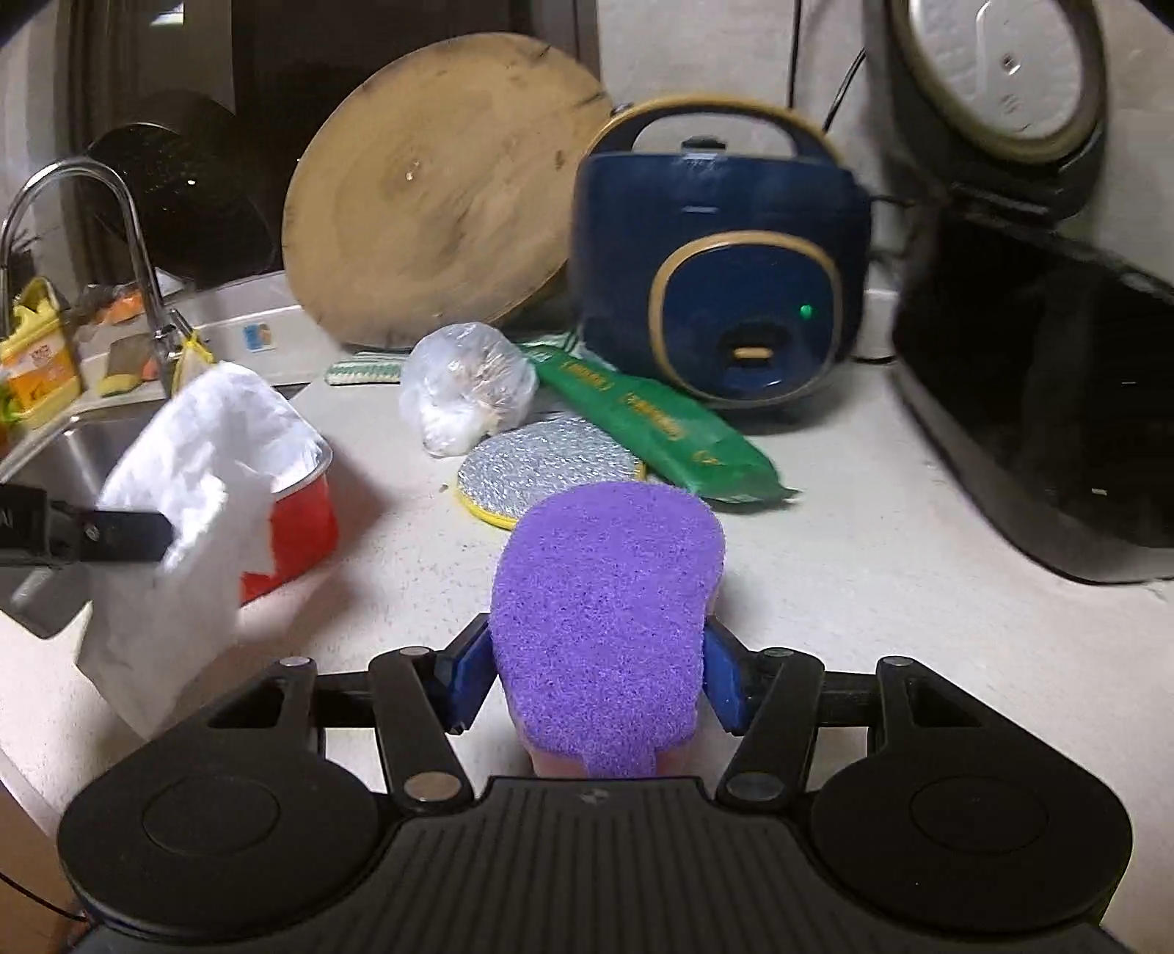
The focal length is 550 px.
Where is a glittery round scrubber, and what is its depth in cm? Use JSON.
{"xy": [549, 461], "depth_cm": 31.1}
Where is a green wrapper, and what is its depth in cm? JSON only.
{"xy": [660, 432], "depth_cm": 29.6}
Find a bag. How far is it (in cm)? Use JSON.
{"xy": [197, 514], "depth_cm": 16.4}
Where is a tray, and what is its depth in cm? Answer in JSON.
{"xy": [300, 520], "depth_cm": 25.3}
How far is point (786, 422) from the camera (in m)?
0.371
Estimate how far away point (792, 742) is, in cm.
6.5
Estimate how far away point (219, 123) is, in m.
0.372
